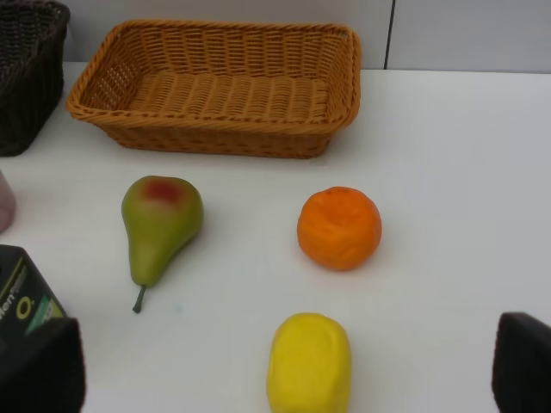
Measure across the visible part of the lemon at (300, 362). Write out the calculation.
Physical span: about 5.6 cm
Opposite edges: (269, 362), (350, 362)
Span in the image = 350 - 269 = 81 px
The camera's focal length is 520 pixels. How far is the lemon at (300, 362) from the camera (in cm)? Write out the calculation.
Distance = focal length * physical span / span in the image = 520 * 5.6 / 81 = 36.0 cm
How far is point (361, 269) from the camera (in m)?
0.464
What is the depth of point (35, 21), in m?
0.632
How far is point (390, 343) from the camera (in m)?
0.416
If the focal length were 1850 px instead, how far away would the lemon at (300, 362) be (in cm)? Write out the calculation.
Distance = focal length * physical span / span in the image = 1850 * 5.6 / 81 = 127.9 cm
